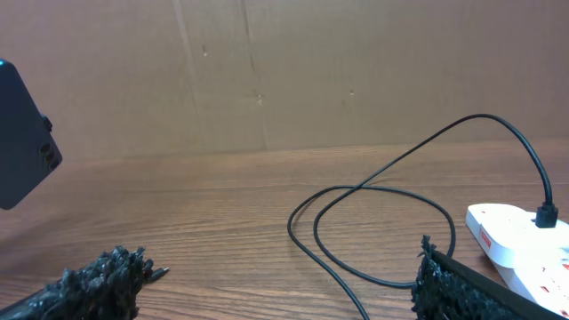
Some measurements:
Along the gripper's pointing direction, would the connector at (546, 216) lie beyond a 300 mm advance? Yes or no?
no
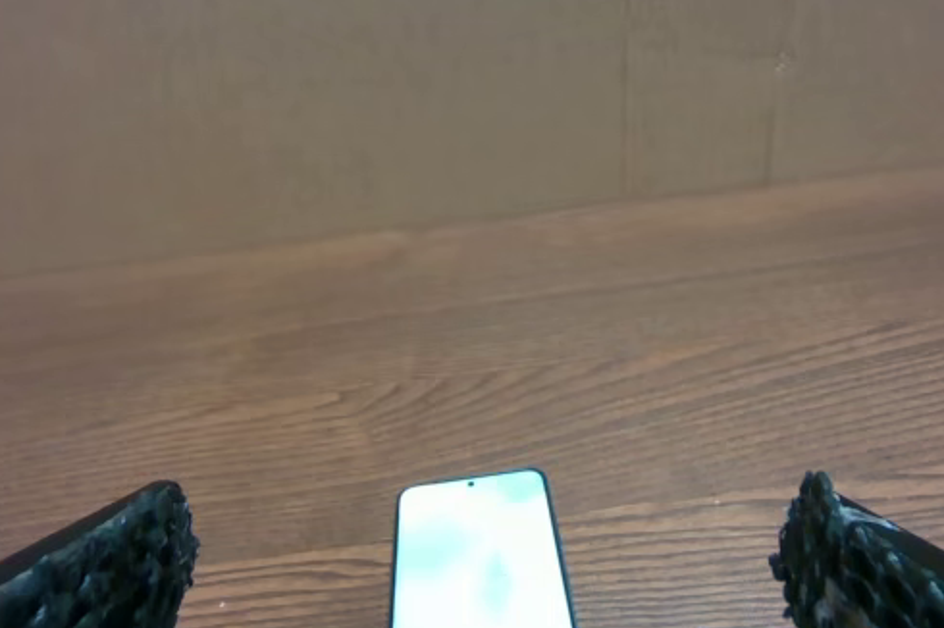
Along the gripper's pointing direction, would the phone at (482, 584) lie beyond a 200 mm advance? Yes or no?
no
